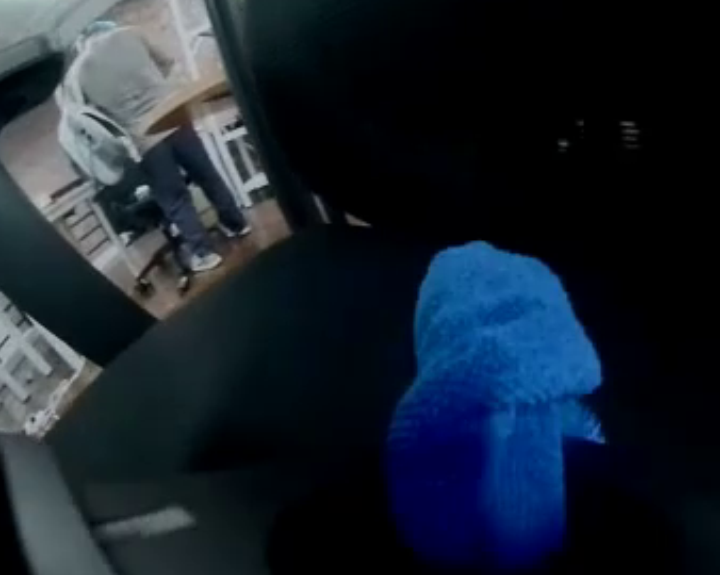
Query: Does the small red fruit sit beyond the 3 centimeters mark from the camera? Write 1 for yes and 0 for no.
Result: Small red fruit not visible
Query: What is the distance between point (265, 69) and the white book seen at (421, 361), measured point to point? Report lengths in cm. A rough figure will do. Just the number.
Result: Not in this picture
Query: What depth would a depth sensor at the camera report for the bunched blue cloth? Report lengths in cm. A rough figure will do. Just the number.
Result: 6
